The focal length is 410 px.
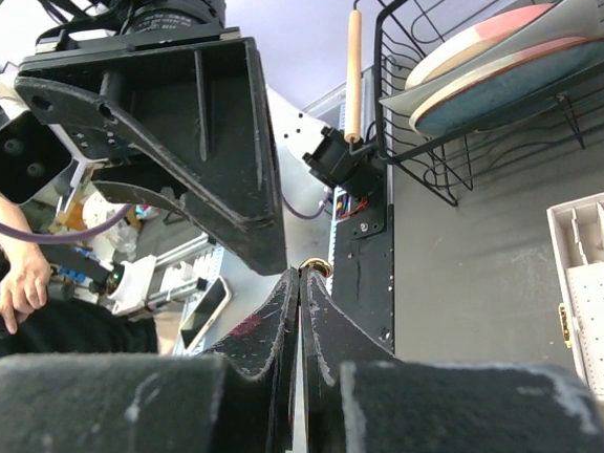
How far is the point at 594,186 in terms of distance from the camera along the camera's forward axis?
0.449 meters

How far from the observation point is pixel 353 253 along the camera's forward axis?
0.669 m

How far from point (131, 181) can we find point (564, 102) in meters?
0.525

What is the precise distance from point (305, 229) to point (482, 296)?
373 mm

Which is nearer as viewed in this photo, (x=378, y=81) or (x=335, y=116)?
(x=378, y=81)

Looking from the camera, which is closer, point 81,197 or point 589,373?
point 589,373

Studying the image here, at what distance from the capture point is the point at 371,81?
83.8cm

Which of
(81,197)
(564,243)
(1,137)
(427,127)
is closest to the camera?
(1,137)

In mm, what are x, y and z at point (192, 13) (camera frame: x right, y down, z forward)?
(-58, -113, 216)

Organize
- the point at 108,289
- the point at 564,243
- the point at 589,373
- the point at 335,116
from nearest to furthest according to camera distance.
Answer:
1. the point at 589,373
2. the point at 564,243
3. the point at 335,116
4. the point at 108,289

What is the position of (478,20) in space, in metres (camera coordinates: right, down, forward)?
(0.299, -0.348, 0.678)

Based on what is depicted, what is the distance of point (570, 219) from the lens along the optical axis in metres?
0.383

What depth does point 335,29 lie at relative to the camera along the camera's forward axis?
79.4cm

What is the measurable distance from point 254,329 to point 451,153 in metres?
0.582

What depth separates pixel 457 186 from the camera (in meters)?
0.582

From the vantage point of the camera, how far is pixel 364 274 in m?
0.637

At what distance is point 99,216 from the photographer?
3757mm

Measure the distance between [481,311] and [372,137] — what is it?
14.64 inches

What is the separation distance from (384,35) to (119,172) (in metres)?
0.598

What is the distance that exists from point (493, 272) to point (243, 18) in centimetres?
64.9

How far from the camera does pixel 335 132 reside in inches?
23.75

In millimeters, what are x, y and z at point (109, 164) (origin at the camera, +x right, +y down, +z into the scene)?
(-103, -33, 221)

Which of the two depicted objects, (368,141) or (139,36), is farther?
(368,141)
